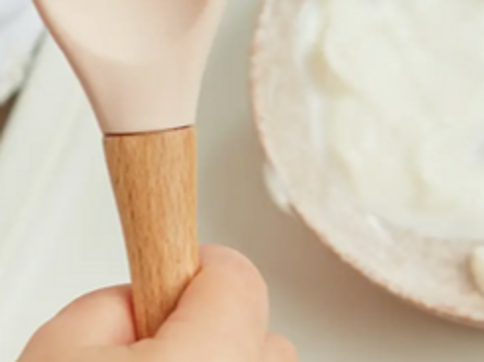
Q1. How far away from the viewer does the wooden spoon handle @ (156, 217) sit?
A1. 0.297m

